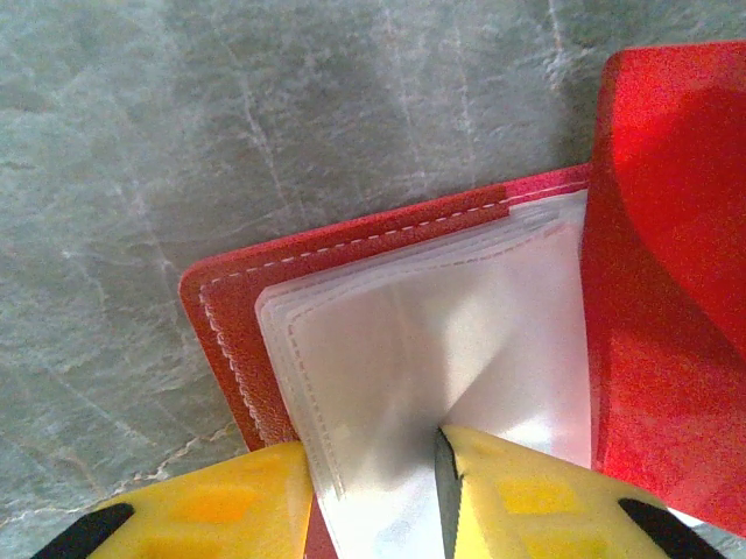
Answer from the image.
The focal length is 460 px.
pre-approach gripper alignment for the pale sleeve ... 1.2cm right, 2.5cm up
